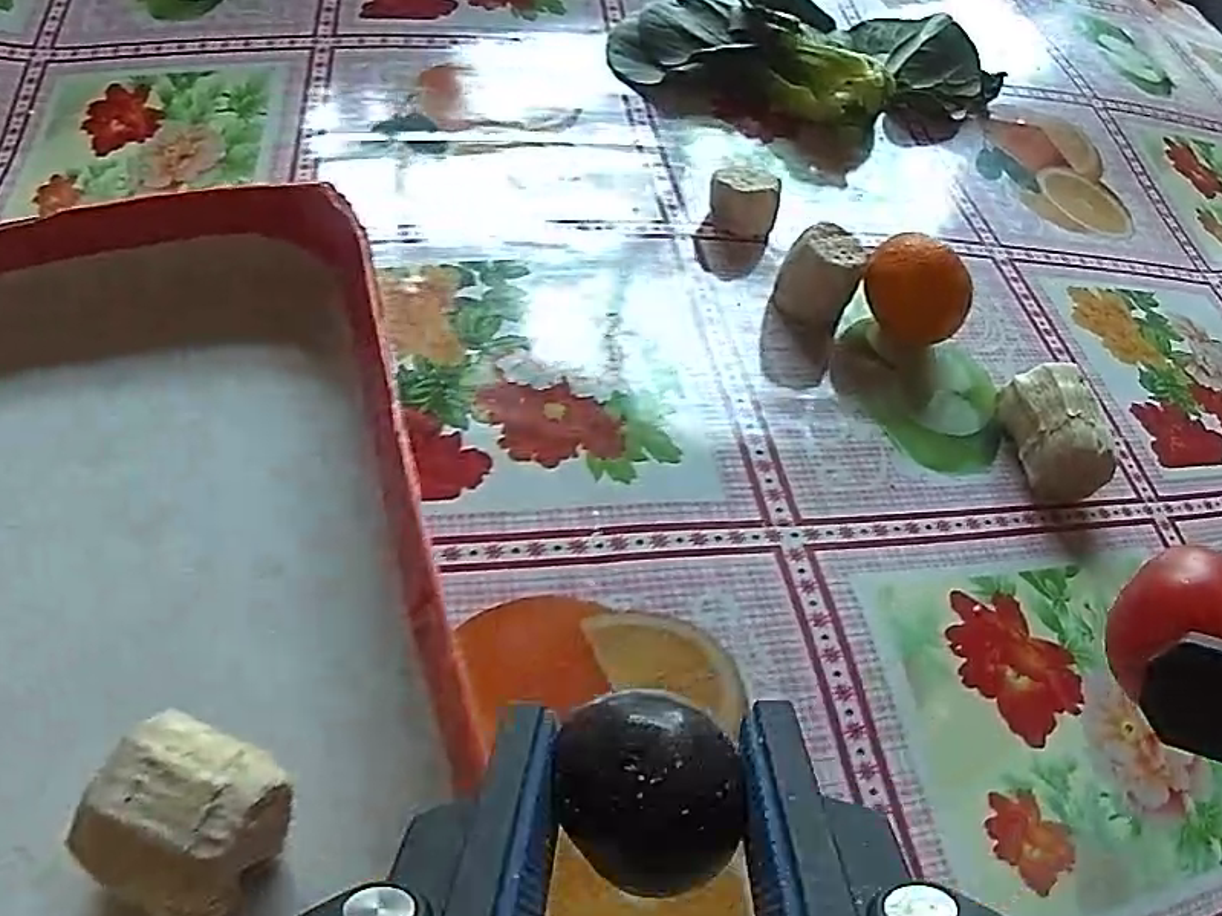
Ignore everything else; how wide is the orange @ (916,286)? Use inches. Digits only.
1.3
